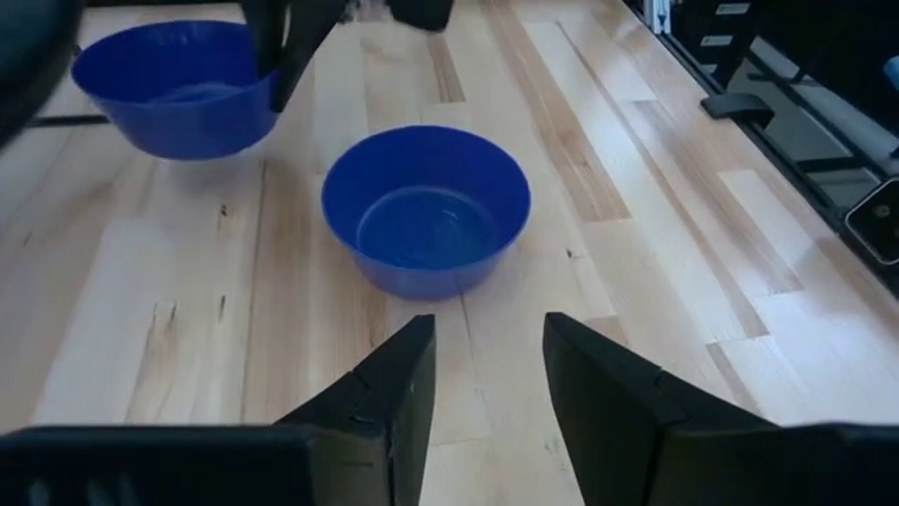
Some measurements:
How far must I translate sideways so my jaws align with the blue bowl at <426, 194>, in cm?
left by 3.0 centimetres

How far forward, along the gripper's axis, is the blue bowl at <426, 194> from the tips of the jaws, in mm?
218 millimetres

